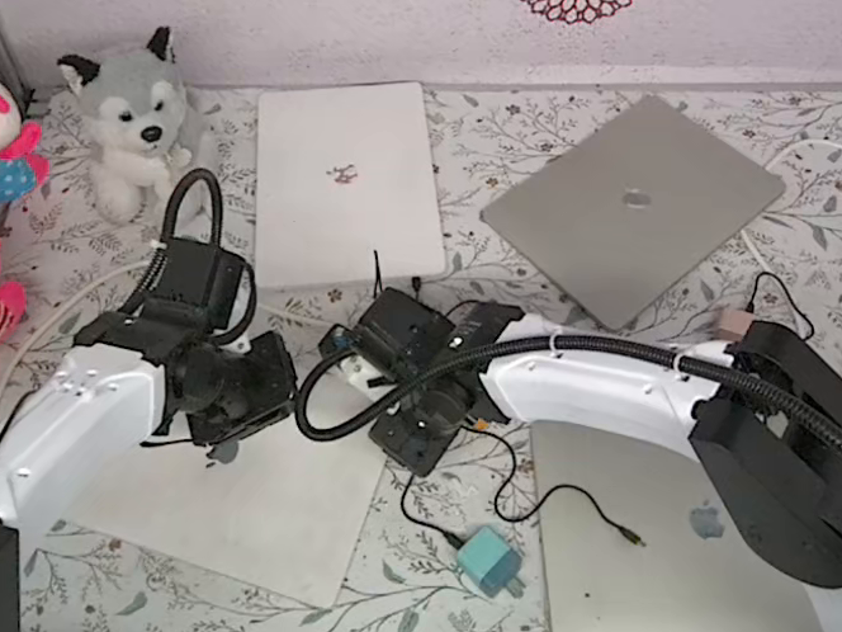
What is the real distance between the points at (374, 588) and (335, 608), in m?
0.04
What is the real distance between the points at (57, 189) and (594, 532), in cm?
72.5
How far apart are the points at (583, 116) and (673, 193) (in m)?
0.16
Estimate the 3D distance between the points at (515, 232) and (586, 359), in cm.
48.2
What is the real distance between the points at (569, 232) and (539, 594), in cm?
40.0
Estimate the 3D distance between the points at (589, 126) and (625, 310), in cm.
28.1
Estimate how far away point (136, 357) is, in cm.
61.4
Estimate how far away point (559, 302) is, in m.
1.03
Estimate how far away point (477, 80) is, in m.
1.28
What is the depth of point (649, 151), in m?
1.19
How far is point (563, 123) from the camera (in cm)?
120.4
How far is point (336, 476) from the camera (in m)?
0.90
